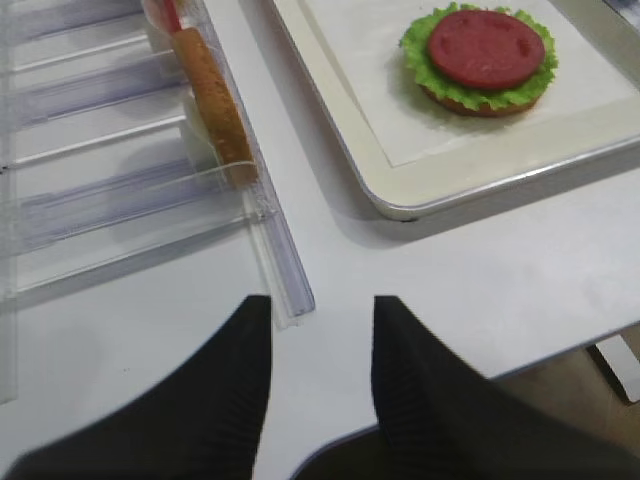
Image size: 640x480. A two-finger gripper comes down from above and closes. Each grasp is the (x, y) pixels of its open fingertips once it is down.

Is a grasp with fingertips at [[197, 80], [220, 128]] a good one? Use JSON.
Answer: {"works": false, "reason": "too_narrow"}

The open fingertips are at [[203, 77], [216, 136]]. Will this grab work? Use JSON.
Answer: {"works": false, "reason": "too_narrow"}

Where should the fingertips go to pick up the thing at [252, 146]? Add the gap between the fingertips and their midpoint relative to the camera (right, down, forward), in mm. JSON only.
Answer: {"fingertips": [[173, 122], [246, 91]], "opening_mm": 47, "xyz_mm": [-65, -65, 289]}

